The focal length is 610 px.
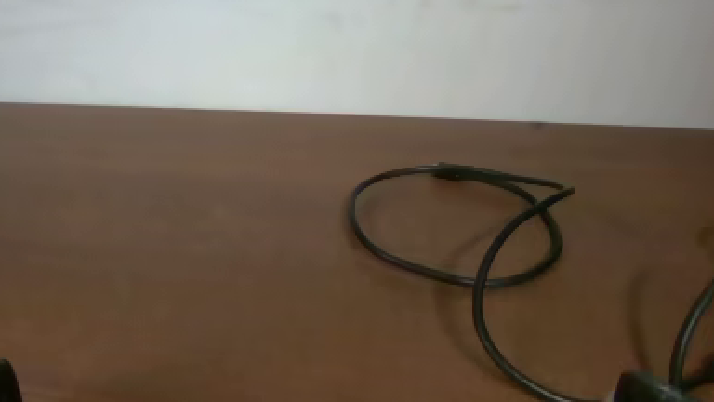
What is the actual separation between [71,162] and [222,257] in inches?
8.63

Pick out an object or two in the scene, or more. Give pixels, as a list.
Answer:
- cables (480,306)
- looped cable (463,220)

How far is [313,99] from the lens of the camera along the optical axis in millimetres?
628

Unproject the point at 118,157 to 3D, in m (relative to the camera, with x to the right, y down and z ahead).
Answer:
(-0.221, -0.040, 0.545)

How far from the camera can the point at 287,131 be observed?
59.5cm

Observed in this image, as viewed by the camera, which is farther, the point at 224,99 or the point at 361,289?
the point at 224,99

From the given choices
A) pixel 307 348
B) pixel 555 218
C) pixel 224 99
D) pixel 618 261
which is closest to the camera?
pixel 307 348

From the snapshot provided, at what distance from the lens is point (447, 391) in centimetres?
32.2

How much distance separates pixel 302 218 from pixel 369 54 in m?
0.216

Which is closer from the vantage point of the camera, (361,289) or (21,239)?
(361,289)

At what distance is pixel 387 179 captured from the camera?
1.690ft

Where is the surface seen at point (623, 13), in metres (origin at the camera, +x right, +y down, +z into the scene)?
(0.243, -0.171, 0.556)

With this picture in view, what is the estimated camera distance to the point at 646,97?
595mm

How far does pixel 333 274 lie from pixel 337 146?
0.631 feet

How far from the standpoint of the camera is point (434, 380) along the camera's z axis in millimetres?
328

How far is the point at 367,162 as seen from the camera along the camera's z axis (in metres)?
0.541

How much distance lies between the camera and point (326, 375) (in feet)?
1.081

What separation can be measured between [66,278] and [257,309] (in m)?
0.136
